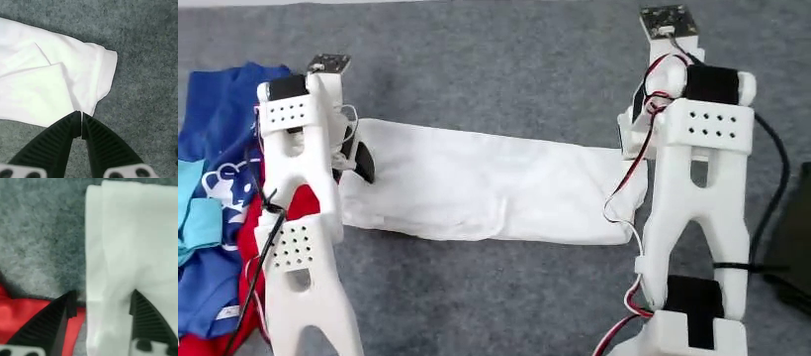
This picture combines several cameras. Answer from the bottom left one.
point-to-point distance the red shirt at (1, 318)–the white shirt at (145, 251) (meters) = 0.106
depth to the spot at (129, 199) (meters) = 0.098
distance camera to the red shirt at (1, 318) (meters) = 0.111
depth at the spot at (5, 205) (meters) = 0.096
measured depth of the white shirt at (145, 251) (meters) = 0.112
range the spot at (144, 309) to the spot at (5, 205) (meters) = 0.102
